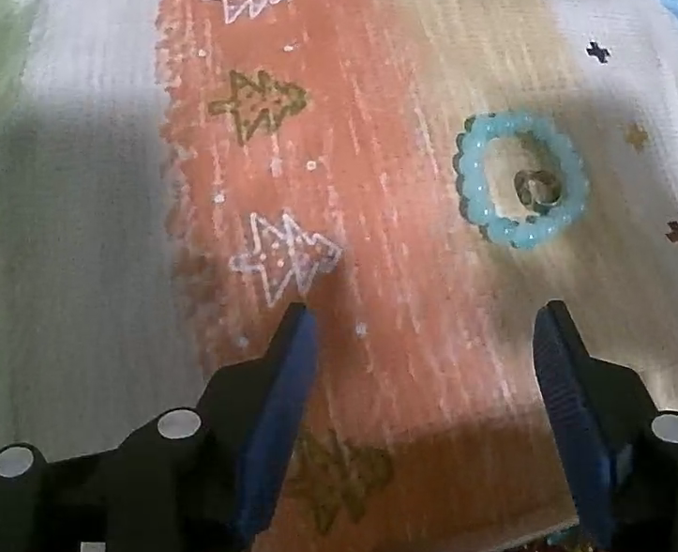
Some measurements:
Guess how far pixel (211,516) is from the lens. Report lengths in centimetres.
7

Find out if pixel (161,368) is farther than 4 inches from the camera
yes

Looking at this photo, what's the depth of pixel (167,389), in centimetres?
19

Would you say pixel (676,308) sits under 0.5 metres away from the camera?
yes

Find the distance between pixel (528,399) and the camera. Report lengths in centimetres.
21

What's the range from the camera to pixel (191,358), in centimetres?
19

